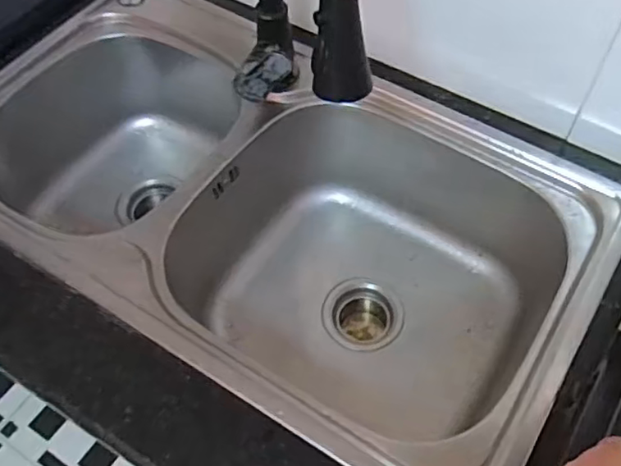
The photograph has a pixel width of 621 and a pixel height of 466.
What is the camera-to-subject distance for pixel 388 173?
880mm

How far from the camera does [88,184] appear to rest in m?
0.93

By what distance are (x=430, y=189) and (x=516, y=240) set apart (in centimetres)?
14.2

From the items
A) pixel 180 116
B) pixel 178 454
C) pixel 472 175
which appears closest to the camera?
pixel 178 454

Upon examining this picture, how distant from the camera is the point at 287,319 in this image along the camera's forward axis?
887mm

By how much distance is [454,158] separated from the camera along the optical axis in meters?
0.85

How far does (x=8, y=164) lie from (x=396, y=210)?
0.53 m

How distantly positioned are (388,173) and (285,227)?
0.552ft

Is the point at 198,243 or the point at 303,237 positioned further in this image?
the point at 303,237

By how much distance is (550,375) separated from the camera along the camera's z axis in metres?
0.57

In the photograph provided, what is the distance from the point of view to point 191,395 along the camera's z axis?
0.57m

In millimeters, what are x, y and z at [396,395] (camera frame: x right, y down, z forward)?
(111, 207, 763)

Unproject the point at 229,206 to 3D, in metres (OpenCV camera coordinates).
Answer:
(-0.102, -0.033, 0.790)

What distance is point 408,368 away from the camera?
78.4cm

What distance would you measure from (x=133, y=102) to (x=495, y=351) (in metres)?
0.63

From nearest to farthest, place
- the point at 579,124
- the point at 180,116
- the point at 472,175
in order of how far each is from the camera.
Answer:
the point at 579,124 < the point at 472,175 < the point at 180,116

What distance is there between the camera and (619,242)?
648mm

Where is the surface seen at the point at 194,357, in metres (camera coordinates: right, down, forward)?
(-0.112, 0.122, 0.599)

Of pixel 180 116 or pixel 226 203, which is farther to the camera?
pixel 180 116

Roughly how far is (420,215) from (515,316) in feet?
0.67

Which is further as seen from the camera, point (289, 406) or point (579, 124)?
point (579, 124)

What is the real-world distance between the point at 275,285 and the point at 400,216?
0.684 feet

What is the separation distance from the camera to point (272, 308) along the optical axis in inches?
34.35
